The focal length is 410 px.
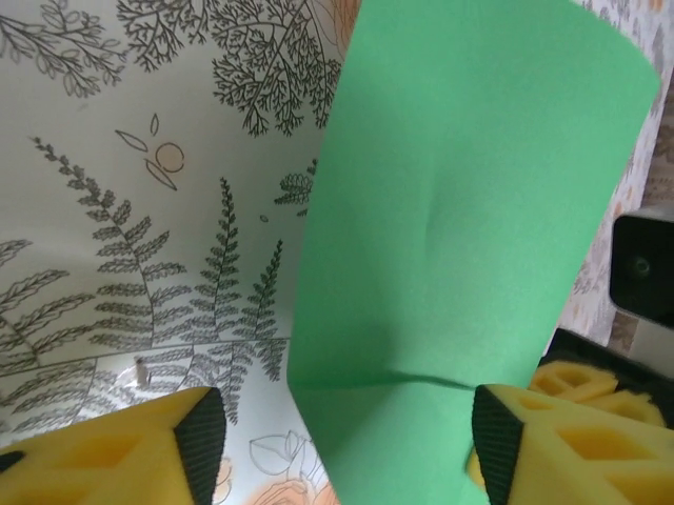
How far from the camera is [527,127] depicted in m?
0.101

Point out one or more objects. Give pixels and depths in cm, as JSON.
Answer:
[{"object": "sheet", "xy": [473, 209], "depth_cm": 10.4}]

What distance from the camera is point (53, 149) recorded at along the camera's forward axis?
86mm

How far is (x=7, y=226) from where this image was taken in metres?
0.083

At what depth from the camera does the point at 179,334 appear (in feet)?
0.376

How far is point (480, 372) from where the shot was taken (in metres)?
0.118

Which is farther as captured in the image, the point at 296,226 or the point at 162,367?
the point at 296,226

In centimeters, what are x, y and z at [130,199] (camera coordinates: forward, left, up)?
(9.9, 5.1, 1.3)

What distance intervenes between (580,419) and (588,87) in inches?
3.15

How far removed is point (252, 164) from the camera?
12.2 cm

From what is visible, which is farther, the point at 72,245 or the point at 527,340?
the point at 527,340

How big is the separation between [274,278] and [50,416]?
6.8cm

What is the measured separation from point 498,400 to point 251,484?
10.4cm

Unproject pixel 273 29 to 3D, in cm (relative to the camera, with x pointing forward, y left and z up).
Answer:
(11.8, 2.0, 6.5)

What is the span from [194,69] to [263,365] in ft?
0.303

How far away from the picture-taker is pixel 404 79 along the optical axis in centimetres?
9.2

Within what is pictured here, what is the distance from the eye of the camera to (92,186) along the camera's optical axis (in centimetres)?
9.3

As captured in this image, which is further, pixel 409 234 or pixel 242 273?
pixel 242 273
